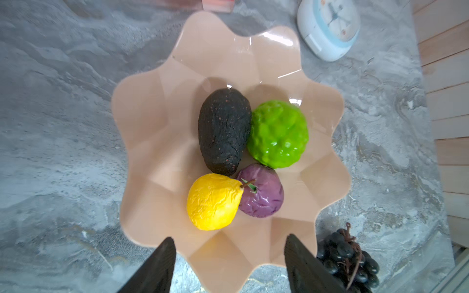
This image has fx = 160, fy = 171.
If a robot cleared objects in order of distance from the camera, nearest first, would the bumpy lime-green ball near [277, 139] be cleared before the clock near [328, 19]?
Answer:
yes
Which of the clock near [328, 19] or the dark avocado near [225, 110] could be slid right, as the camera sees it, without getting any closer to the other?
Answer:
the clock
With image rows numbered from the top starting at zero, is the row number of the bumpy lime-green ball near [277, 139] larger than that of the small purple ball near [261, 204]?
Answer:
no
